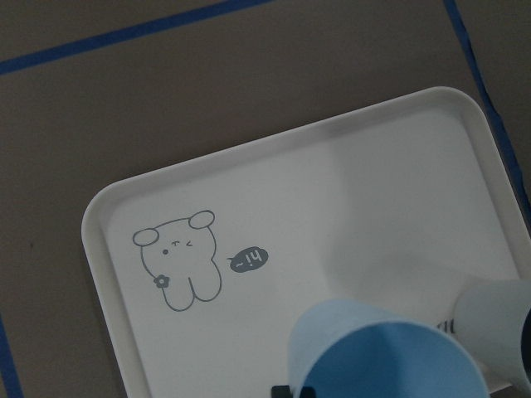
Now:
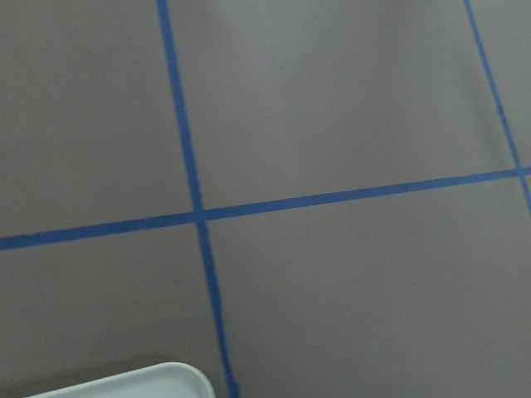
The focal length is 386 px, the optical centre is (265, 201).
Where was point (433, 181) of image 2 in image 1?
out of view
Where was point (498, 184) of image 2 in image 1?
out of view
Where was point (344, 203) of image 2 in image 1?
out of view
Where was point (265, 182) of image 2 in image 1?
out of view
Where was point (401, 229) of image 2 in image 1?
out of view
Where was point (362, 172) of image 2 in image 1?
out of view
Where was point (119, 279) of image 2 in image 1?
[370, 24]
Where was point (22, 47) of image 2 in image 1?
out of view
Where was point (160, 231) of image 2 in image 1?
out of view
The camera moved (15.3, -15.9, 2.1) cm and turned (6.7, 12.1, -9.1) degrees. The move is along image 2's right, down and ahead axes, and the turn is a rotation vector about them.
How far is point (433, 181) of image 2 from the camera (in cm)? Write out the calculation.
Match in image 1: out of view, so can't triangulate
Estimated depth ≈ 43.1 cm
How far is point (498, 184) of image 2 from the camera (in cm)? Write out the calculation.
Match in image 1: out of view, so can't triangulate
Estimated depth ≈ 45.9 cm
